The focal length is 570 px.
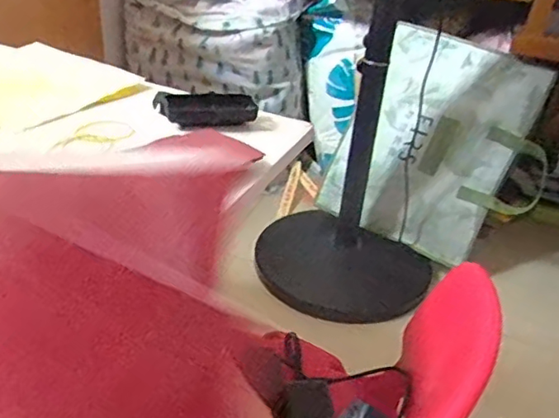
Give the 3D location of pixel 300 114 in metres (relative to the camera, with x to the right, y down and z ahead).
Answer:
(0.061, -0.266, 1.601)

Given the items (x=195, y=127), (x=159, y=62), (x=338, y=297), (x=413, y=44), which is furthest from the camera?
(x=159, y=62)

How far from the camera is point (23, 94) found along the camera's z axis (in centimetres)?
71.7

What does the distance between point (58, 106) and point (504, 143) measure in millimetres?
995

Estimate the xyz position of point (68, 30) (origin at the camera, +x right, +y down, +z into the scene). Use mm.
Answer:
(-520, -442, 1429)

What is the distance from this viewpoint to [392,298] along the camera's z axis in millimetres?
1238

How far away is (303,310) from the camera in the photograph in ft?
4.104

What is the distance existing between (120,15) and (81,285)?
4.811 ft

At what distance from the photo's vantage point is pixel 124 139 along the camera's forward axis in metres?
0.636

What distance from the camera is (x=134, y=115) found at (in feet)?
2.242

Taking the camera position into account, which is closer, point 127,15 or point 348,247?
point 348,247

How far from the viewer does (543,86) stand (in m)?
1.230

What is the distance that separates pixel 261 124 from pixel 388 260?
0.688 m

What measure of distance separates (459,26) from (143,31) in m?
0.812

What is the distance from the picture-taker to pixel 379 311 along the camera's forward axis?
48.52 inches

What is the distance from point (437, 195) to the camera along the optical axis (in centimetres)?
133.0

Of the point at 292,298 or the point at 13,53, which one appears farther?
the point at 292,298

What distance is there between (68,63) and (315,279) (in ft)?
2.277

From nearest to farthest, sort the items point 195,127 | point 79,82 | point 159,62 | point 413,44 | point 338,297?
1. point 195,127
2. point 79,82
3. point 338,297
4. point 413,44
5. point 159,62

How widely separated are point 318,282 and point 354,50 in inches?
24.43

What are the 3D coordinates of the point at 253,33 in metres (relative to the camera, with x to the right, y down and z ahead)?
(-0.065, -0.433, 1.418)

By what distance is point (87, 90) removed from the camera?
0.753m

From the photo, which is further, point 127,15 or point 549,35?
point 127,15
